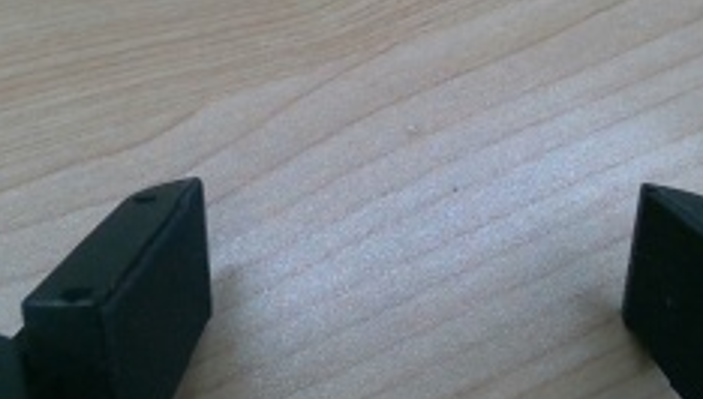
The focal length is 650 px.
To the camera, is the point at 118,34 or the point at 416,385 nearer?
the point at 416,385

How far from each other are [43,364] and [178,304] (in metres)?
0.019

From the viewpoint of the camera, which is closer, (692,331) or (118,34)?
(692,331)

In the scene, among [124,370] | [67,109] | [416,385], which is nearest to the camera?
[124,370]

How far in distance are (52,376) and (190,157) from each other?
6.4 centimetres

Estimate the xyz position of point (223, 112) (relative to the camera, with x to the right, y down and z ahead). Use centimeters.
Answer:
(-2.5, -1.7, 12.9)

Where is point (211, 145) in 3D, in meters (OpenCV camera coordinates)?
(-0.027, -0.011, 0.126)

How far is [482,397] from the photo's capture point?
105 millimetres

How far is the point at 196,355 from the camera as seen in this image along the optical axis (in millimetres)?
109

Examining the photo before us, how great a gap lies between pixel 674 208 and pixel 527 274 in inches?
1.48

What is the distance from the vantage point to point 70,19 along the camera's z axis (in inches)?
5.52

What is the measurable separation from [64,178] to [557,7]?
10.8cm

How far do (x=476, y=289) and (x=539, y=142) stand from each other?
0.033m

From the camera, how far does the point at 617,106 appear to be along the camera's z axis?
0.131 meters

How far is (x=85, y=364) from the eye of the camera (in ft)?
0.216

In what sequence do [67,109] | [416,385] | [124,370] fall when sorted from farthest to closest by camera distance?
[67,109], [416,385], [124,370]

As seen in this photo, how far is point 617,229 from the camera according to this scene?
0.388ft

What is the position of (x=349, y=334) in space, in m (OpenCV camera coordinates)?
(0.000, 0.023, 0.110)

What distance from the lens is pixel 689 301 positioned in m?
0.078

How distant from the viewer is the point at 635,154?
0.412 feet

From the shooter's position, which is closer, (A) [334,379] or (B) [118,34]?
(A) [334,379]

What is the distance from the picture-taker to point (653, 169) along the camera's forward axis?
12.4cm
